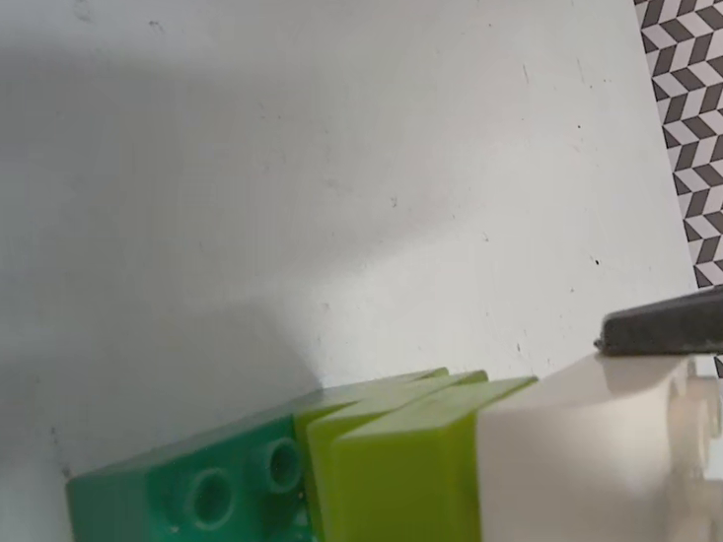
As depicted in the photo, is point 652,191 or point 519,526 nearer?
point 519,526

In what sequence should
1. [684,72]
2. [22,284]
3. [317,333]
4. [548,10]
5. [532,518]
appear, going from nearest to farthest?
[532,518]
[22,284]
[317,333]
[548,10]
[684,72]

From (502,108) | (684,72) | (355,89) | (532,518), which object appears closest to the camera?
(532,518)

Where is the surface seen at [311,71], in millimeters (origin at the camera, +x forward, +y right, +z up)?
(203, -12, 55)

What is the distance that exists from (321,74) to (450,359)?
0.328ft

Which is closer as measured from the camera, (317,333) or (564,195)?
(317,333)

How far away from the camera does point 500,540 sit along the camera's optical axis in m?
0.086

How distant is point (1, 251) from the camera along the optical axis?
13.3 centimetres

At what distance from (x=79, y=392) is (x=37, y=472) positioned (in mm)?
13

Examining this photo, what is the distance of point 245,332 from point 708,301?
10.9 centimetres

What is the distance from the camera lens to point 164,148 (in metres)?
0.161

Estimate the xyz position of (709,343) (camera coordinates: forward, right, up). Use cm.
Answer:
(9.5, 5.4, -1.1)

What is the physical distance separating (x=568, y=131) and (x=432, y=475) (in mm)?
320

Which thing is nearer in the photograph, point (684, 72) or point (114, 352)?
point (114, 352)

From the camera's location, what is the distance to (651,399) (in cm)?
8.4

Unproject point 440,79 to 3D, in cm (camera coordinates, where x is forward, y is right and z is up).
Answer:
(26.6, 3.3, 7.2)

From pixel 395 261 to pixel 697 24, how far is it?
0.532m

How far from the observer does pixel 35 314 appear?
0.136 m

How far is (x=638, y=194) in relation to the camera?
0.479 m

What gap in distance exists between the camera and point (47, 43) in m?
0.144

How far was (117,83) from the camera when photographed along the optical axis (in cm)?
15.5

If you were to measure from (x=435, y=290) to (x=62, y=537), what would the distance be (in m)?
0.132

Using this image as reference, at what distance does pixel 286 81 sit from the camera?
0.194 m
